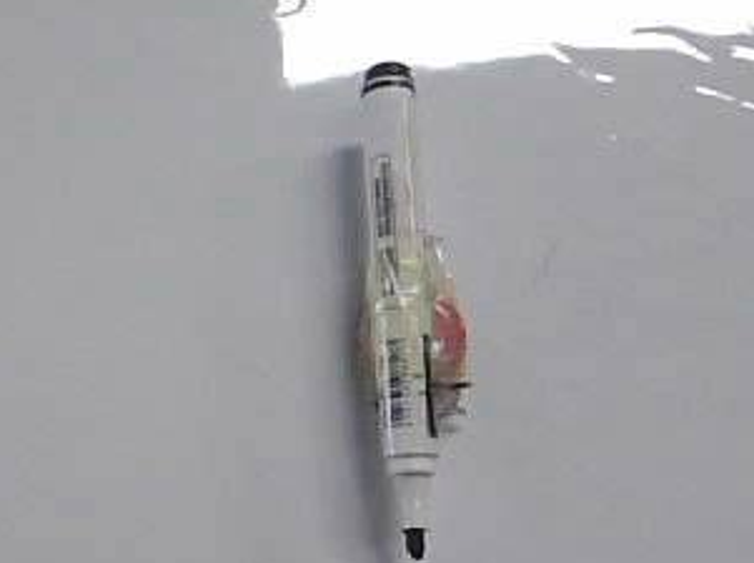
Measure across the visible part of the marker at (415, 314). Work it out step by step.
Real size: about 13.3 cm
Endpoints: (410, 70), (420, 558)
Size in pixels = sqrt((420 - 410)^2 + (558 - 70)^2) = 488 px
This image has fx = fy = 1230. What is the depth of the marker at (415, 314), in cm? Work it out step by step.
Distance = focal length * real size / size in pixels = 1230 * 13.3 / 488 = 33.5 cm
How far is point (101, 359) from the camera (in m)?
0.345
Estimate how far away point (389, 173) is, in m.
0.332
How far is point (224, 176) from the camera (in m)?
0.360
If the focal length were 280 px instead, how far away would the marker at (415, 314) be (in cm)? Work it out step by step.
Distance = focal length * real size / size in pixels = 280 * 13.3 / 488 = 7.6 cm
